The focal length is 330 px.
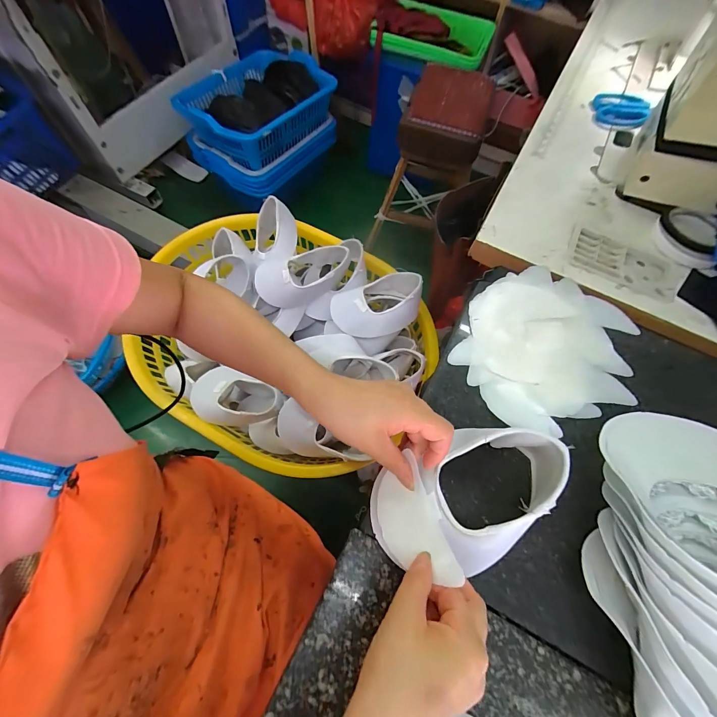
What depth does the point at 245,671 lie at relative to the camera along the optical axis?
35.6 cm

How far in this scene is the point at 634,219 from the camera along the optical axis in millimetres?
487

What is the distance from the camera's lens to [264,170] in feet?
4.09

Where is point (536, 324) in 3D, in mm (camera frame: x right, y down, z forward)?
(214, -41, 391)

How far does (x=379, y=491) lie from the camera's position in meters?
0.30

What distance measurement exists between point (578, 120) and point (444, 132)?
412 mm

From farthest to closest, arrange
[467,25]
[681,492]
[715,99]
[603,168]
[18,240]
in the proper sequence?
[467,25] → [603,168] → [715,99] → [681,492] → [18,240]

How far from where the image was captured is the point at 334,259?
25.36 inches

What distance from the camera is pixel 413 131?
93.0cm

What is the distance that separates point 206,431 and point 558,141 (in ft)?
2.56

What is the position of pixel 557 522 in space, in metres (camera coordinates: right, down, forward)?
(0.187, 0.155, 0.306)

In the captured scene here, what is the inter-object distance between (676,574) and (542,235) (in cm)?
41.3

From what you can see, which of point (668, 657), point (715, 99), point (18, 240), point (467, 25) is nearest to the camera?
point (18, 240)

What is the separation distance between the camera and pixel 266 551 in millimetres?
412

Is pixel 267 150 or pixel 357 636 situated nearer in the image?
pixel 357 636

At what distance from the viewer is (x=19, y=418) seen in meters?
0.17

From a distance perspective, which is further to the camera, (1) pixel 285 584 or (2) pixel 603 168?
(2) pixel 603 168

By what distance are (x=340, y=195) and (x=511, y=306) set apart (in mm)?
1243

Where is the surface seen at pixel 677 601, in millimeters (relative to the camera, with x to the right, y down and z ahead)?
(215, 163, 219)

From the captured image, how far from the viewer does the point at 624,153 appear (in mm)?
536

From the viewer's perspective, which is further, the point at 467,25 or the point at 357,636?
the point at 467,25

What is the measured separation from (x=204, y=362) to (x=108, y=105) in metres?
1.41

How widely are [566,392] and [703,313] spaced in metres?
0.26
